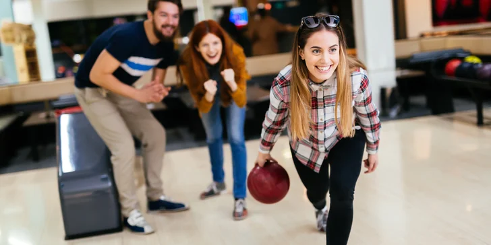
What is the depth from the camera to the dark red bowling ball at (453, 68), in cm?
672.3
